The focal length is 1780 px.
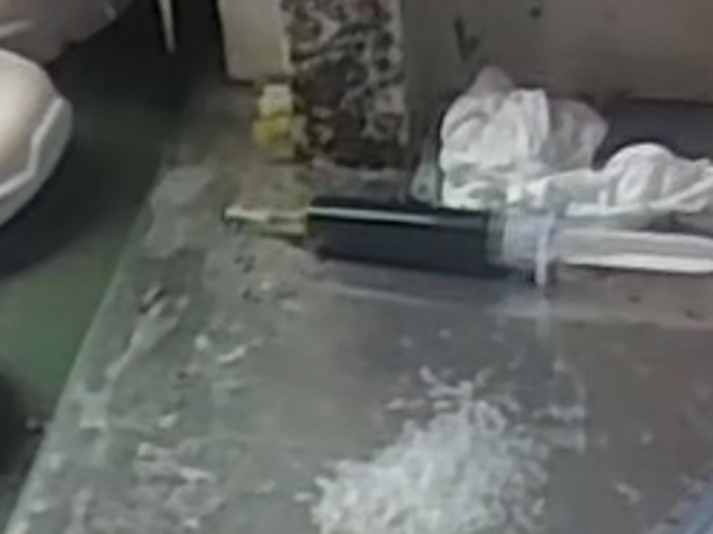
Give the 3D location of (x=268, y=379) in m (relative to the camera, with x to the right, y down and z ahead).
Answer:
(-0.025, 0.032, 0.523)

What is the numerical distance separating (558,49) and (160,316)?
16.1 centimetres

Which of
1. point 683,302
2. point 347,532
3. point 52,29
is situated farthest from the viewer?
point 52,29

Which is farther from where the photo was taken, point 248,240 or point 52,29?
point 52,29

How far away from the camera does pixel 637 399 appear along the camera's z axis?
0.50 metres

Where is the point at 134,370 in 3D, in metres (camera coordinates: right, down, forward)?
(-0.063, 0.030, 0.530)

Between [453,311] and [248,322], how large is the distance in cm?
6.1

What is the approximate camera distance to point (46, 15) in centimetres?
65.9

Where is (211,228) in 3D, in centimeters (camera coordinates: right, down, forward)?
(-4.5, -1.2, 57.1)

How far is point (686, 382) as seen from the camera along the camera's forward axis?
0.51 metres

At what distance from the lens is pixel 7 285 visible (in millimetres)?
604

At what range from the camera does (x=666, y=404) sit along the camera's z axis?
502 millimetres

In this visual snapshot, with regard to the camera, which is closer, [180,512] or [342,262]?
[180,512]

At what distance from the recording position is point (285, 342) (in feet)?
1.75

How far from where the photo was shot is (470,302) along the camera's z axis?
1.795 feet

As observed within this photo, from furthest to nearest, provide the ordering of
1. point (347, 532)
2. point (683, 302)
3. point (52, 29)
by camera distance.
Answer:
point (52, 29)
point (683, 302)
point (347, 532)

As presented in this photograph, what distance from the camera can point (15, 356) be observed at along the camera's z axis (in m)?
0.58

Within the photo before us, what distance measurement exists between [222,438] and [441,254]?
0.296 ft

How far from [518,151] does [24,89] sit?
0.17 metres

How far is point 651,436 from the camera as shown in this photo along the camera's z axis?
49.4 centimetres

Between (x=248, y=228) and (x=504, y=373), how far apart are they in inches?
3.95

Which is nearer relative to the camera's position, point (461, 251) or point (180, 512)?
point (180, 512)

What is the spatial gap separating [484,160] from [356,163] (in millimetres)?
48
